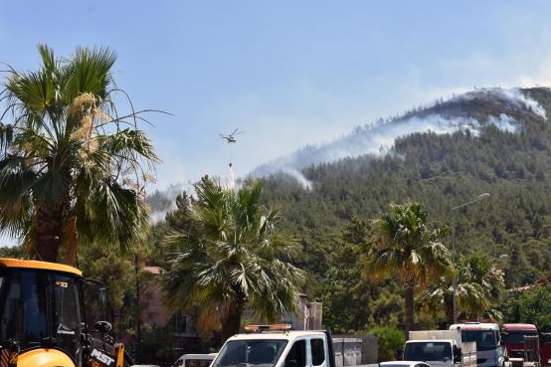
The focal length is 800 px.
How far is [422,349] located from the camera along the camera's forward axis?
90.9 ft

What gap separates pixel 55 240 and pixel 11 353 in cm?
563

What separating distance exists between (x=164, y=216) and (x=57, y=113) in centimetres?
3520

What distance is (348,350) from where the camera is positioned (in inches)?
654

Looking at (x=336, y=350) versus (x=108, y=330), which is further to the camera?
(x=336, y=350)

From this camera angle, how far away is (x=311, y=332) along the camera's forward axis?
50.3ft

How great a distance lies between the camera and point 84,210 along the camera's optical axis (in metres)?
16.3

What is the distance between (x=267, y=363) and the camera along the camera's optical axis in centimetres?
1443

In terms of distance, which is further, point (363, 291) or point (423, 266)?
point (363, 291)

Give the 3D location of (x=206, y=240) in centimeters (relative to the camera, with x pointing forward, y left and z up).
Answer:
(2318, 200, -164)

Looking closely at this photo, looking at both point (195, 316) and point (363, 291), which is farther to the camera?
point (363, 291)

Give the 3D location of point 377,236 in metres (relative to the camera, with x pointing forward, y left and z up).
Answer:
(37.11, -4.73, -2.45)

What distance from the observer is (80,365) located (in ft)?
38.0

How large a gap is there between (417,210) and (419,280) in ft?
10.8

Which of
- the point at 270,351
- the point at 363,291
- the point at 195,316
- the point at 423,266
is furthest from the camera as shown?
the point at 363,291

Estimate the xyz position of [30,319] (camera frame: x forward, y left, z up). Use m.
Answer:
(10.63, 3.25, -1.81)

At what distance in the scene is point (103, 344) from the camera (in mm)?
12872

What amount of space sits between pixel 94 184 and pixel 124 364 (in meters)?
4.13

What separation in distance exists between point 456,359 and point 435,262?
355 inches

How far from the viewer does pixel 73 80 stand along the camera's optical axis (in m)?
16.5

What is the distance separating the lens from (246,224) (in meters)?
23.2

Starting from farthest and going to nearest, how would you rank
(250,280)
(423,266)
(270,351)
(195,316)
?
(195,316), (423,266), (250,280), (270,351)

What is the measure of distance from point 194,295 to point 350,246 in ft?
186
